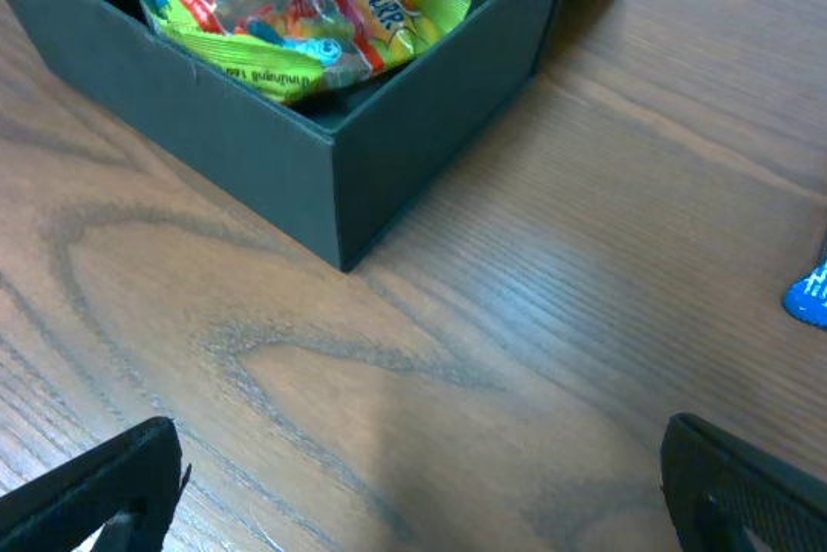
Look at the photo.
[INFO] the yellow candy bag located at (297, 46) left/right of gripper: left
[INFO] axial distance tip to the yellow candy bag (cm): 21.1
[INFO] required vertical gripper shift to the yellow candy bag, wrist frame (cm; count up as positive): +7.2
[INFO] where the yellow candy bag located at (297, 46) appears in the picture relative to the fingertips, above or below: above
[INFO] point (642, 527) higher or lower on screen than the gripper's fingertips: lower
